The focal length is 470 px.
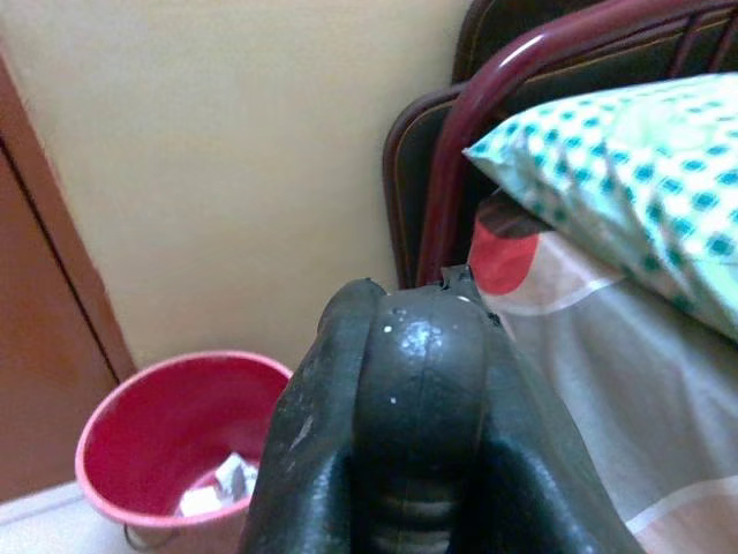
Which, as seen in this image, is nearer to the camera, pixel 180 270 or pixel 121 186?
pixel 121 186

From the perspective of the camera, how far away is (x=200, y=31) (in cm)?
50.8

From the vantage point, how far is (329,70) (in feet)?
1.882

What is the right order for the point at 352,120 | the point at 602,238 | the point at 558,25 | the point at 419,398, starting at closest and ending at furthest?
1. the point at 419,398
2. the point at 602,238
3. the point at 558,25
4. the point at 352,120

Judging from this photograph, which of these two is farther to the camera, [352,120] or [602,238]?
[352,120]

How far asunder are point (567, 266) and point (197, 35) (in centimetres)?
46.2

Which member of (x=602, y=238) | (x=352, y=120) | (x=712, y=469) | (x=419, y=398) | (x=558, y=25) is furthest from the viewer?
(x=352, y=120)

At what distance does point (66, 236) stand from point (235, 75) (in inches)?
11.57

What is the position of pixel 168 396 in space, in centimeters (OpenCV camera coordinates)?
(-31.0, 19.3, 72.2)

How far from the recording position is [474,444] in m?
0.058

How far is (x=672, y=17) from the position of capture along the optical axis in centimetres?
56.5

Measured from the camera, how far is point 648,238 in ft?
1.253

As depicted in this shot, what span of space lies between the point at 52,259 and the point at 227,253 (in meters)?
0.217

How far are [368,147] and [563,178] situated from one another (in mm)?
284

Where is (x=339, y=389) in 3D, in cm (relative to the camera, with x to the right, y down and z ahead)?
(-0.4, 1.6, 6.3)

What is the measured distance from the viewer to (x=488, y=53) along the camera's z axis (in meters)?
0.608

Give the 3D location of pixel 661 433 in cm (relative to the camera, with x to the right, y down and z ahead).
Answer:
(24.6, 13.7, 39.4)

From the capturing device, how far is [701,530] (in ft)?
1.217

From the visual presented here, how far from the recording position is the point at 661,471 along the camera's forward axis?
1.305ft

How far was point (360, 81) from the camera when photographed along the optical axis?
59.3 centimetres

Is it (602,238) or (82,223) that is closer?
(602,238)

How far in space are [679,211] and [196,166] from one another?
518mm

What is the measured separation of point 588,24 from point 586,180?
9.01 inches
